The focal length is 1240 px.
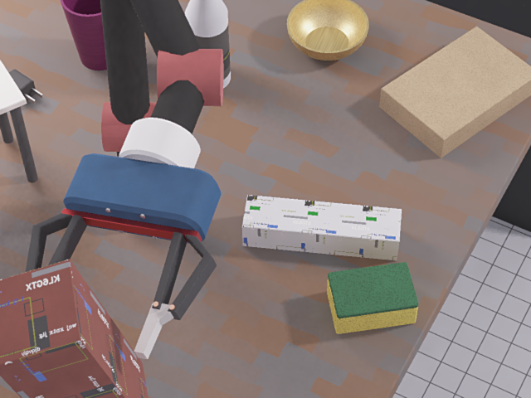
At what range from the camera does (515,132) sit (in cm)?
152.1

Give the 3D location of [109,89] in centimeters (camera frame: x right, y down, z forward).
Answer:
(-16.4, -11.5, 130.5)

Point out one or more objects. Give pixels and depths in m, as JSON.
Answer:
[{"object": "bowl", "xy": [328, 28], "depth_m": 1.628}, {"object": "cup", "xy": [86, 31], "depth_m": 1.525}]

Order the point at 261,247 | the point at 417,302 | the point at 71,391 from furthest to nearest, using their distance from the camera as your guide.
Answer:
the point at 261,247 > the point at 417,302 > the point at 71,391

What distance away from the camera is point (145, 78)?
4.252ft

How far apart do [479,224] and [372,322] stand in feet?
0.642

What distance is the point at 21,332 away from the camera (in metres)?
0.946

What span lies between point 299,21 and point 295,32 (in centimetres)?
2.0

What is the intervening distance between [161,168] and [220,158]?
40.7 centimetres

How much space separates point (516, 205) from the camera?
234.7 cm

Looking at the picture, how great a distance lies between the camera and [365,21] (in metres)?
1.593

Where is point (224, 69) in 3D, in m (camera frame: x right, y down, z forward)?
(-0.051, -0.162, 1.545)

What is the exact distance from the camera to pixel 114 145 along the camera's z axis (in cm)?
132.8

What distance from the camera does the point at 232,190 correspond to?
146.9 centimetres

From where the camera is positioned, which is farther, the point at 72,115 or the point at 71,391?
the point at 72,115

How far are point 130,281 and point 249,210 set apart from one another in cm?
15.6

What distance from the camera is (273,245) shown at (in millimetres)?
1410

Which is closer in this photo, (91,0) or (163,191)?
(163,191)
